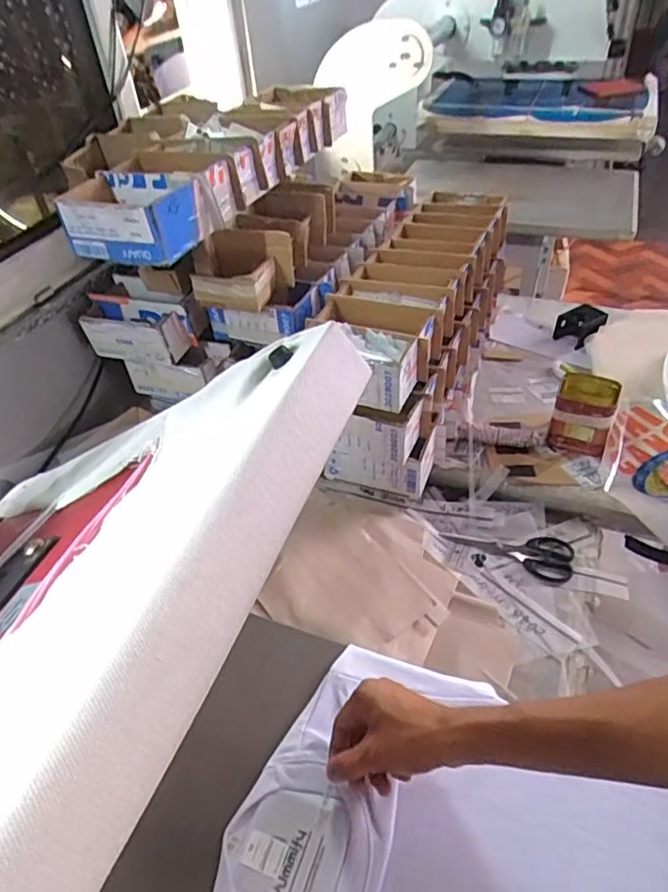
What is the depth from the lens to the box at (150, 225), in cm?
74.4
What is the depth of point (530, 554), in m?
0.82
